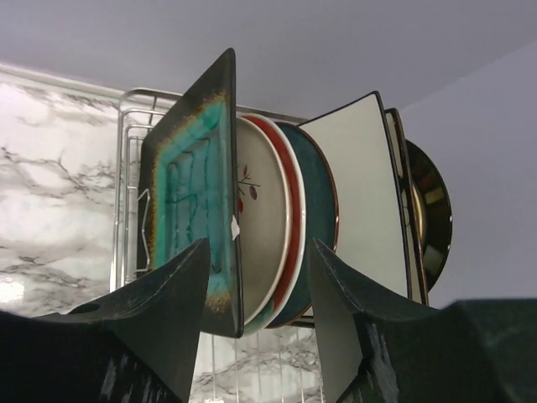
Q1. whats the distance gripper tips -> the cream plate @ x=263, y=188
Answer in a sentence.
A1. From the fingertips, the distance to the cream plate @ x=263, y=188 comes to 138mm.

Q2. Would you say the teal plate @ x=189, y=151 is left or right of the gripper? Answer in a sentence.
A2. Aligning the TCP with the teal plate @ x=189, y=151 requires a shift to the left.

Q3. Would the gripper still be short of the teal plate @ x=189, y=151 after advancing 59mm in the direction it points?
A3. Yes

